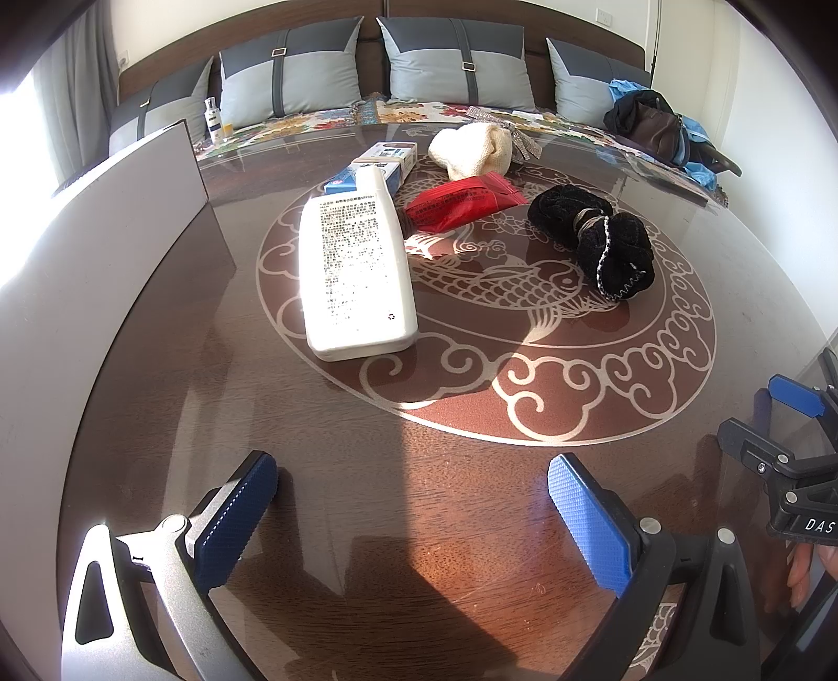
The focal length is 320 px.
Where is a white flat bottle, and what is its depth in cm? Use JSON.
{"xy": [359, 267], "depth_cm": 13.9}
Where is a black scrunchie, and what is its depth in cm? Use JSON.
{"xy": [597, 239], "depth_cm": 15.5}
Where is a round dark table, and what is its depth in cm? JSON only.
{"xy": [419, 497], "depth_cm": 11.0}
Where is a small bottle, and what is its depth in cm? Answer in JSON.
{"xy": [211, 118], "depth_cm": 64.4}
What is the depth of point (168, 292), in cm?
18.0
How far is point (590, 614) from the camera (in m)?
0.08
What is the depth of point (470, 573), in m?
0.09
